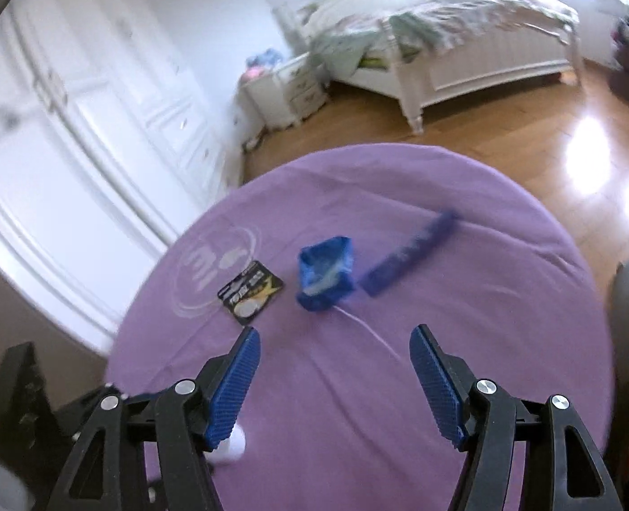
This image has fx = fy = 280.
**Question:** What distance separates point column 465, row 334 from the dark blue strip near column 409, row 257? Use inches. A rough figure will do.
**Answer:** Roughly 3 in.

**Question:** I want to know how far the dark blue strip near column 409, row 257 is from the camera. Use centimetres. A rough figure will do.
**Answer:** It's about 22 cm away.

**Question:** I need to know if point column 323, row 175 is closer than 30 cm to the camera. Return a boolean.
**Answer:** False

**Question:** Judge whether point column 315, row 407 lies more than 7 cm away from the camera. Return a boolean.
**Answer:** True

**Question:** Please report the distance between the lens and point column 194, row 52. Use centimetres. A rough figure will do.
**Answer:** The camera is 188 cm from point column 194, row 52.

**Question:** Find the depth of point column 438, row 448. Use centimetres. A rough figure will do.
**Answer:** Close to 12 cm.

